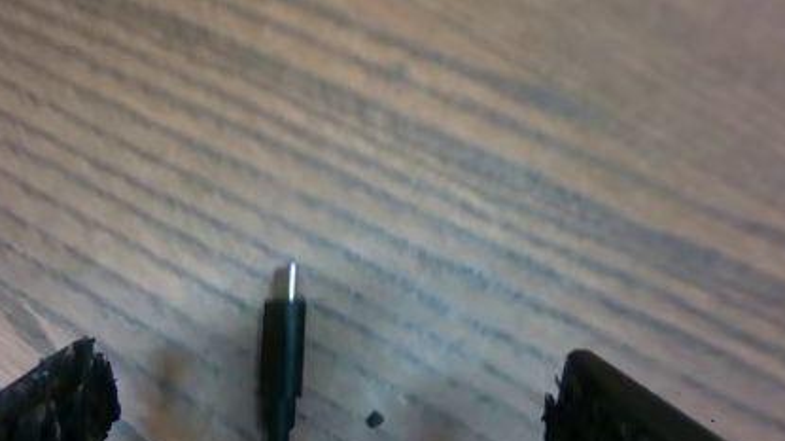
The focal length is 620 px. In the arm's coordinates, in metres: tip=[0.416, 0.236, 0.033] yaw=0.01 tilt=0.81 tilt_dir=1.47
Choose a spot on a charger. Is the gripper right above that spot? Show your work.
Charger: pixel (286, 366)
Spot straight below the gripper: (318, 384)
Offset right in the picture ≈ -0.007 m
Offset up in the picture ≈ 0.003 m
Picture right, in the arm's axes = (cos(yaw), sin(yaw)) = (cos(0.01), sin(0.01)) = (1.000, 0.010)
Picture up, in the arm's axes = (-sin(yaw), cos(yaw)) = (-0.010, 1.000)
Move = offset right × picture right + offset up × picture up = -0.007 × (1.000, 0.010) + 0.003 × (-0.010, 1.000) = (-0.007, 0.003) m
Target = tip + move = (0.416, 0.236) + (-0.007, 0.003) = (0.409, 0.239) m
Length of the move = √((-0.007)² + 0.003²) = 0.008 m
Lined up (within 0.02 m)? 0.008 < 0.02, so yes
